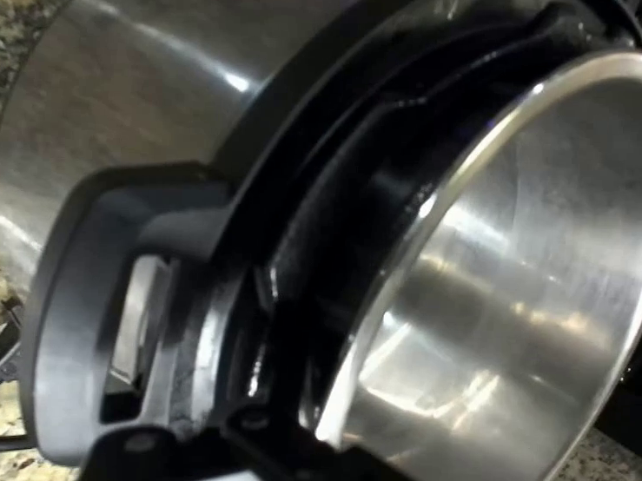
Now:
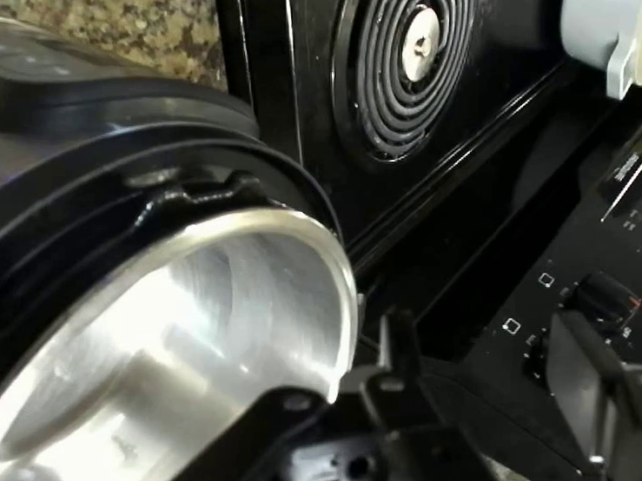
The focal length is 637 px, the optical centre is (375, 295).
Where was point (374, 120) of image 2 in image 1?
hidden
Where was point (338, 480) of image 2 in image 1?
moved
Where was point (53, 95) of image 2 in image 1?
out of view
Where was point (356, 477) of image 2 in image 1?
on the gripper
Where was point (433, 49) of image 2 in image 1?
out of view
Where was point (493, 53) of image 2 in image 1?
out of view
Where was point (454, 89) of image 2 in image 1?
out of view
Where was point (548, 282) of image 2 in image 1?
out of view
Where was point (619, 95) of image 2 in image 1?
out of view
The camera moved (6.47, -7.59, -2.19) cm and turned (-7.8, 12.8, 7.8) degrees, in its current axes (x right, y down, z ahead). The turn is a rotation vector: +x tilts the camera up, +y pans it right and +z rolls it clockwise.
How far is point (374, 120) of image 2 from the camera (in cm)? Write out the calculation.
Match in image 1: hidden, so can't triangulate
Depth ≈ 52.7 cm
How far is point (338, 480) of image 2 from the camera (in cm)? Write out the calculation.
Match in image 1: it moved, so can't triangulate
Depth ≈ 11.8 cm
